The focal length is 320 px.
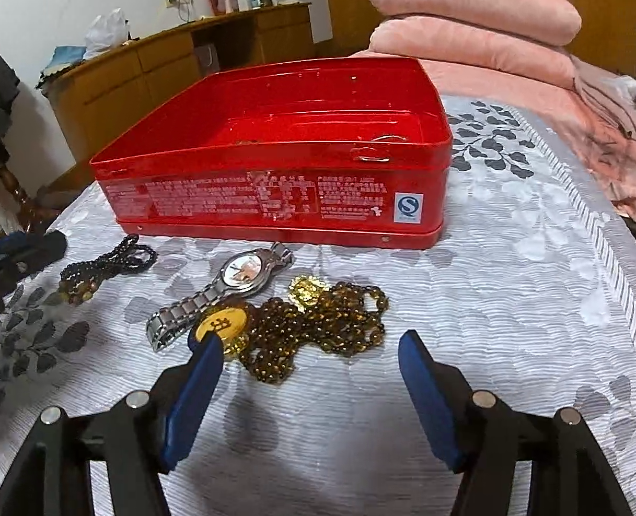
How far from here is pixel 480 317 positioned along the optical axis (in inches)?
5.67

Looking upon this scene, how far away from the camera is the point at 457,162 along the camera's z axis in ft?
0.809

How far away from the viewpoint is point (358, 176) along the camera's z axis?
15.7 cm

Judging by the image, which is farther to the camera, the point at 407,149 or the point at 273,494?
the point at 407,149

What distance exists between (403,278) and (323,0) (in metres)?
4.182

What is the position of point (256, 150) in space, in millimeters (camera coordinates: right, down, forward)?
(-31, -55, 155)

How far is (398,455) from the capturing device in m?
0.105

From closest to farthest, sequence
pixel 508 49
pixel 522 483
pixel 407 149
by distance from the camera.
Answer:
pixel 522 483, pixel 407 149, pixel 508 49

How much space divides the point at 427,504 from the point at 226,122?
0.415 m

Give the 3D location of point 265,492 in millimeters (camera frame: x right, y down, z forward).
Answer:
(-20, 91, 99)

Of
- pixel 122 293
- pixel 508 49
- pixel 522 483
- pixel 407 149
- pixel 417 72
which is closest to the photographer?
pixel 522 483

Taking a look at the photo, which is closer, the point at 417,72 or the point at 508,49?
the point at 417,72

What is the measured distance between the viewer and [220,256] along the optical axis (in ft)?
0.648

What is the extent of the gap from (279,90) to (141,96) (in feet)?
4.697

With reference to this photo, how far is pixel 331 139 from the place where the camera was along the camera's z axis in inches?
11.81

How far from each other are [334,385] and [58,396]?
0.159m

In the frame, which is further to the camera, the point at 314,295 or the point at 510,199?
the point at 510,199

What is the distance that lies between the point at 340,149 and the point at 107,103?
1588 millimetres

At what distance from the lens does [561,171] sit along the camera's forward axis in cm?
22.8

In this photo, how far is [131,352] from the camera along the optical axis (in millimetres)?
150

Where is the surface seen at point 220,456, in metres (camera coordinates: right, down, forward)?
(-0.040, 0.082, 0.110)

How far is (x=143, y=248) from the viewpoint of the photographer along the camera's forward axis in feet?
0.660

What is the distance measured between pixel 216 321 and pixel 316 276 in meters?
0.059
